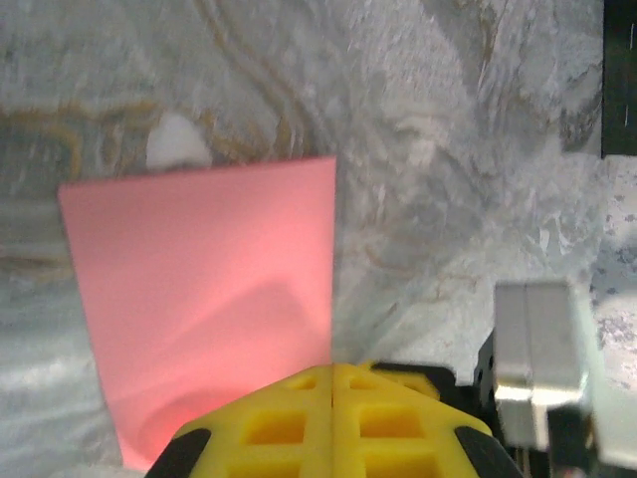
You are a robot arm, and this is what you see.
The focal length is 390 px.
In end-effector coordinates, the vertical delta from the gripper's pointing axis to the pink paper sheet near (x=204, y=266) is 0.3 centimetres up.
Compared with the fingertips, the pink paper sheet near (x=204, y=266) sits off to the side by 4.4 centimetres to the left.
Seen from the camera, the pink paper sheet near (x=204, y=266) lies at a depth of 13.9 centimetres.
